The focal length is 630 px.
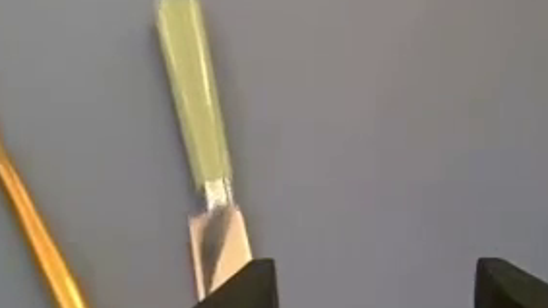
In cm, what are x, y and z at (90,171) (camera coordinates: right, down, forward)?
(-6.4, 0.6, 22.6)

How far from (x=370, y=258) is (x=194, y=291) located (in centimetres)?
6.2

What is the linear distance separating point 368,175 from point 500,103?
0.265 ft

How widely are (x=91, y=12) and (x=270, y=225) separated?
0.416 feet

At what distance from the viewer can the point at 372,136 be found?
0.26 meters

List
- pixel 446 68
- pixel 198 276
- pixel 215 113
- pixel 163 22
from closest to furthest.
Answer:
pixel 198 276, pixel 215 113, pixel 163 22, pixel 446 68

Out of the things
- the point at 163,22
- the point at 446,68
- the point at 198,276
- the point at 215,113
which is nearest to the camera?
the point at 198,276

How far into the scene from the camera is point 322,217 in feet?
0.74

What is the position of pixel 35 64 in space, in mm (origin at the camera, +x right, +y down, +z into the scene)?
(-93, -35, 253)

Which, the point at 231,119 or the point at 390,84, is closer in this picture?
the point at 231,119

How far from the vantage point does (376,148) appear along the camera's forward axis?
25.1 centimetres

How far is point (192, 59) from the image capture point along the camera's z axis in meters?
0.25

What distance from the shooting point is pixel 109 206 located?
218 mm

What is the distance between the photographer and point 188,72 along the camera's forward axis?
0.820 ft

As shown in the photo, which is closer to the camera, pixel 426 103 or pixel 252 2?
pixel 426 103

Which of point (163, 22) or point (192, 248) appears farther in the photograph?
point (163, 22)

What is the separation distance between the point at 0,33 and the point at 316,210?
146mm

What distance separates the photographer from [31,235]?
20.4cm

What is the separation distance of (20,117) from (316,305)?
12.8 cm

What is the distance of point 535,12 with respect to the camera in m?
0.33

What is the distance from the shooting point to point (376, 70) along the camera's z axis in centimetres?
28.0

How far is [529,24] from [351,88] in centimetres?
11.6

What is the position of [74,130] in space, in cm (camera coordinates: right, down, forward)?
(-7.3, -0.8, 23.6)
